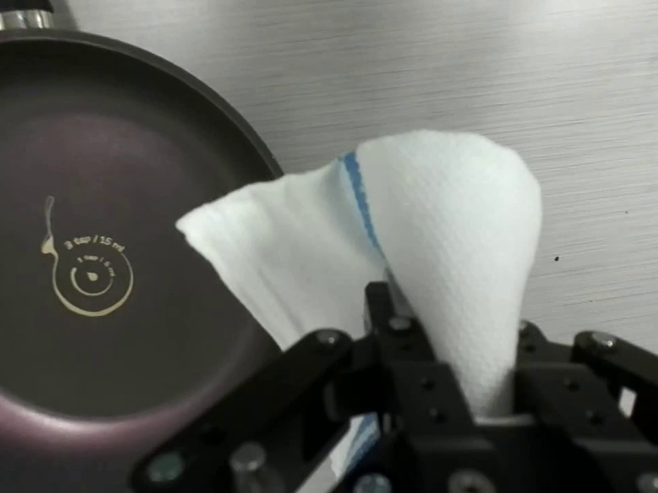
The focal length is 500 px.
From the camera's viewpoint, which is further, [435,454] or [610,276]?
[610,276]

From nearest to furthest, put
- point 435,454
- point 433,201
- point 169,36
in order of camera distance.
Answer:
1. point 435,454
2. point 433,201
3. point 169,36

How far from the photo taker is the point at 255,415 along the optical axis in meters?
0.093

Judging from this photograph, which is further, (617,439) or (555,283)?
(555,283)

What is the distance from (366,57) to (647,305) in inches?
12.18

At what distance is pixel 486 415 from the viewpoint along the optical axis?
11.4 cm

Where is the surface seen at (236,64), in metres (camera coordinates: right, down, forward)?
(-0.066, -0.130, 0.360)

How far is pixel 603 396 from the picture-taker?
0.311 ft

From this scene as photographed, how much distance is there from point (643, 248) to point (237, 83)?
1.137 ft

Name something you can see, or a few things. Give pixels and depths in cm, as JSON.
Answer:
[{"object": "towel", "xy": [451, 198], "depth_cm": 13.2}]

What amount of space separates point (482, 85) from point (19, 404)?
0.426m

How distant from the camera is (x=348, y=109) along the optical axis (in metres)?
0.370

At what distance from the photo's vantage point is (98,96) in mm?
342

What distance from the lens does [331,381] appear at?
0.109 metres

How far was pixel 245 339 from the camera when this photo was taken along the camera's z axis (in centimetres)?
38.5

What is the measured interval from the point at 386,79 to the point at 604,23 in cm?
16.8

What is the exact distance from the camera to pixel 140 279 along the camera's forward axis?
378 mm

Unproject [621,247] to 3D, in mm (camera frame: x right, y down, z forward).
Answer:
(238, 1, 408)
